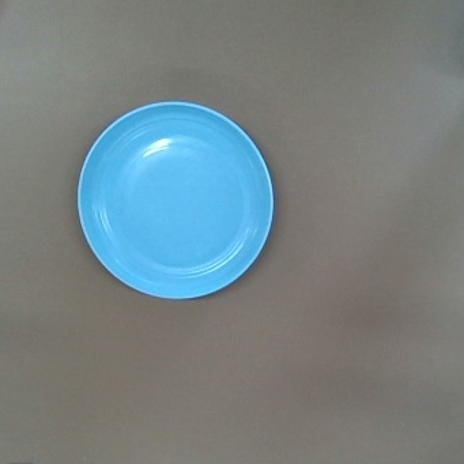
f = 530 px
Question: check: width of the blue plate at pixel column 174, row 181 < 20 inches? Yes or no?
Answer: Yes.

